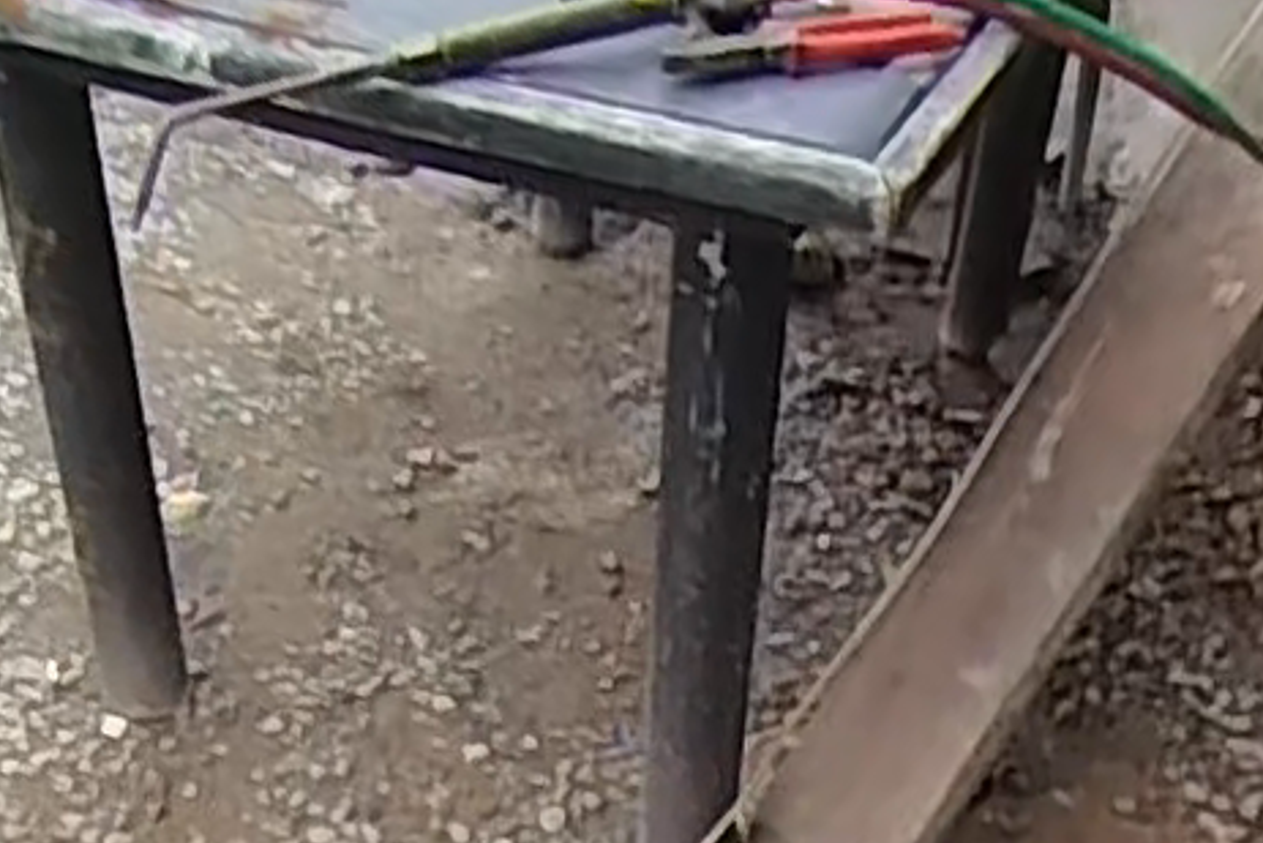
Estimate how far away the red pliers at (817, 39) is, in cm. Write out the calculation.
Opposite edges: (664, 58), (970, 29)
True span across the line of sight ≈ 20.0 cm
Span in the image = √((970 − 664)² + (58 − 29)²) = 307 px
Focal length ≈ 1820 px
Depth = focal length × true span ÷ span in the image = 1820 × 20.0 ÷ 307 = 118.6 cm
